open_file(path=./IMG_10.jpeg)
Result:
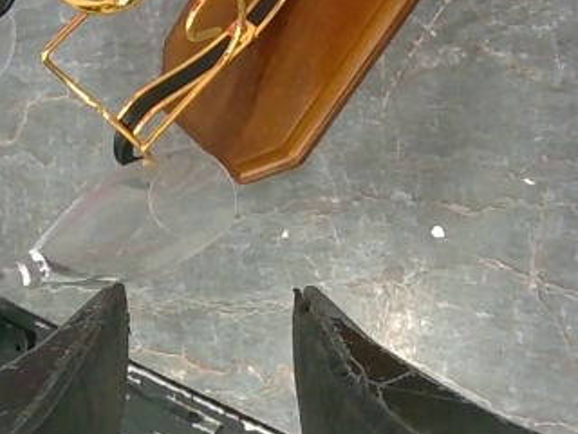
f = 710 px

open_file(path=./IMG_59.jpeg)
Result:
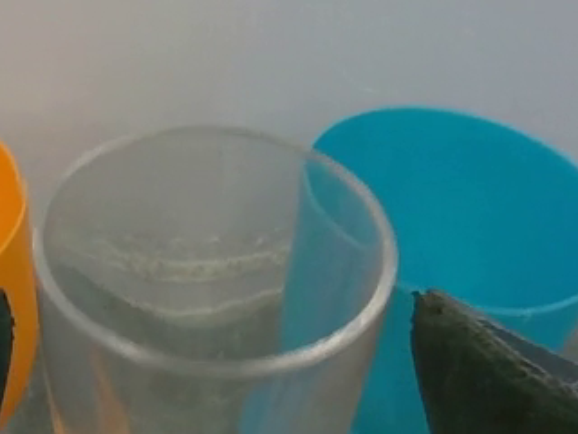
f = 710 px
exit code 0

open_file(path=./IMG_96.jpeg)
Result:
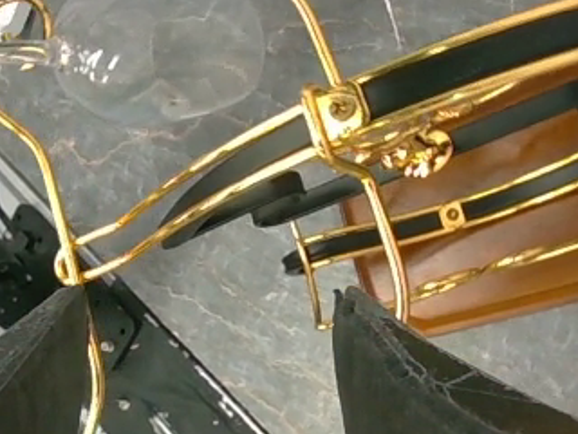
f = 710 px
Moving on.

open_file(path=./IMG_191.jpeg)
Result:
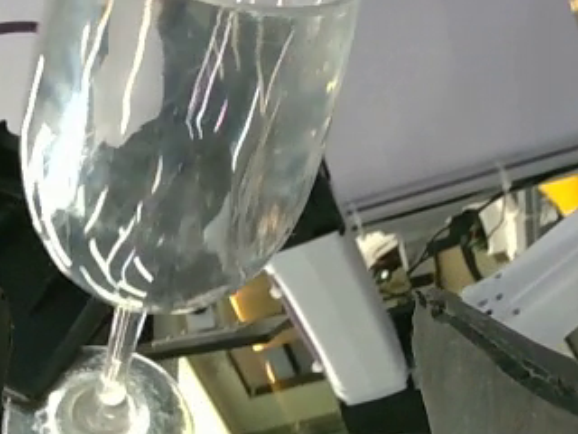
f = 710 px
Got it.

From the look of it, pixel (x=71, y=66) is 4.8 in from the camera.
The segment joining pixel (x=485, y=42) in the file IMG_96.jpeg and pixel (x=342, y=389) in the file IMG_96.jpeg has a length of 4.0 in.
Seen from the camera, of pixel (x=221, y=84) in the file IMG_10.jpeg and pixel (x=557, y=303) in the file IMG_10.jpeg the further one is pixel (x=221, y=84) in the file IMG_10.jpeg.
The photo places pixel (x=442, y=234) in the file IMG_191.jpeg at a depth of 34.8 in.
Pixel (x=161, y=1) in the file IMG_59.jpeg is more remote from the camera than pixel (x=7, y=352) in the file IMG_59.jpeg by 5.6 in.
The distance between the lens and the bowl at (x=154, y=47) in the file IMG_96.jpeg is 11.3 in.
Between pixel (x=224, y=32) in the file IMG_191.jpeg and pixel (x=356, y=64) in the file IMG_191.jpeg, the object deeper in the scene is pixel (x=356, y=64) in the file IMG_191.jpeg.
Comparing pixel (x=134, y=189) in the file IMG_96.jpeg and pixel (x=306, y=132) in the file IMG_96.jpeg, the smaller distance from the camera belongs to pixel (x=306, y=132) in the file IMG_96.jpeg.
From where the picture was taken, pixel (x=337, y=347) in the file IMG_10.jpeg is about 4.3 in away.
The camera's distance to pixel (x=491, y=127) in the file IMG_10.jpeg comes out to 15.4 in.
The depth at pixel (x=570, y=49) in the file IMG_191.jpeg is 29.9 in.
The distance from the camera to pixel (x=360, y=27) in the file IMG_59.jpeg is 11.8 in.
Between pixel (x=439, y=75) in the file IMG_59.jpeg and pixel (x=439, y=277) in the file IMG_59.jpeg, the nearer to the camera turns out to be pixel (x=439, y=277) in the file IMG_59.jpeg.
